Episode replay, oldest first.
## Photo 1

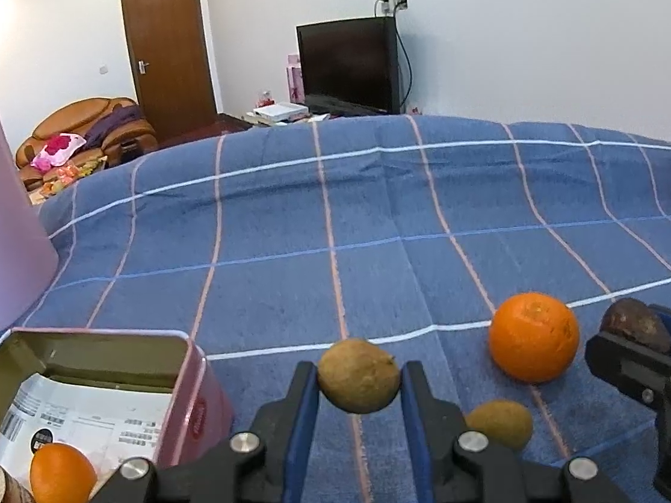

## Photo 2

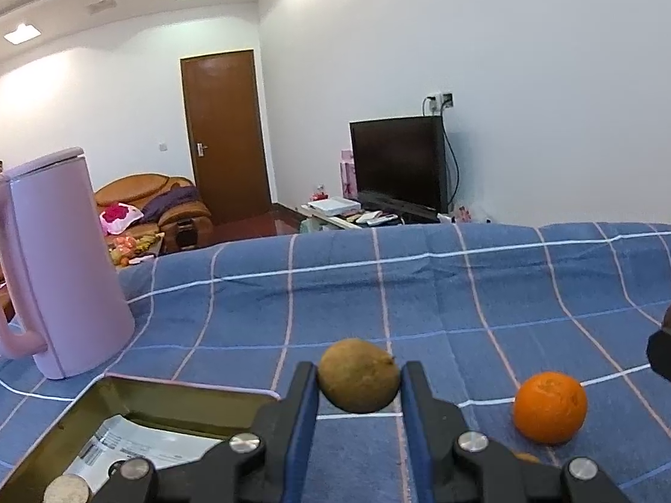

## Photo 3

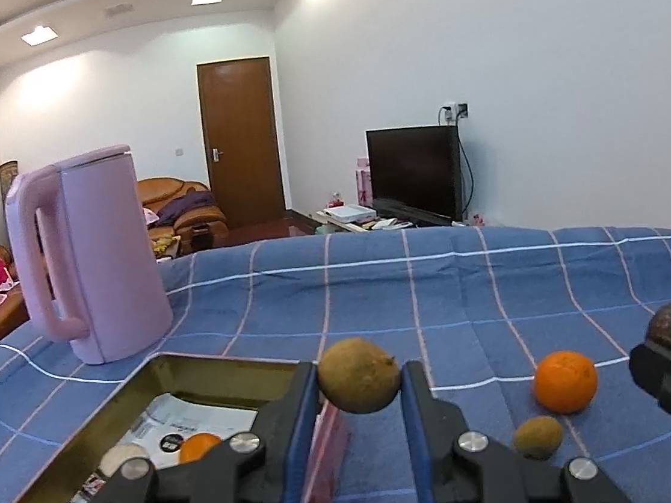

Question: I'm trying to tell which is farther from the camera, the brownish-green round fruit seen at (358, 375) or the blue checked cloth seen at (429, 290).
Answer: blue checked cloth

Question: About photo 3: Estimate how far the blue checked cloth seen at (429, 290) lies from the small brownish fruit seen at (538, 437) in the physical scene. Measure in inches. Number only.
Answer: 8.6

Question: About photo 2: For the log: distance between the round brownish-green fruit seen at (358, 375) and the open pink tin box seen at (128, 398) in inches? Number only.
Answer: 8.1

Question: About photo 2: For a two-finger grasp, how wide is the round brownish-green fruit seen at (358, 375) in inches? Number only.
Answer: 1.0

